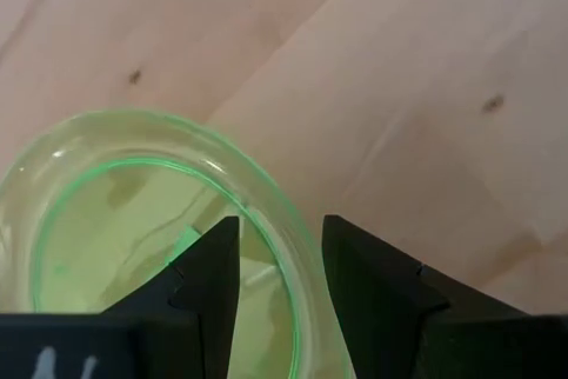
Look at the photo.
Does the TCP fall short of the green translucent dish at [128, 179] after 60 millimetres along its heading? No.
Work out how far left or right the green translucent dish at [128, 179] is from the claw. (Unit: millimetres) Approximately 53 millimetres to the left.
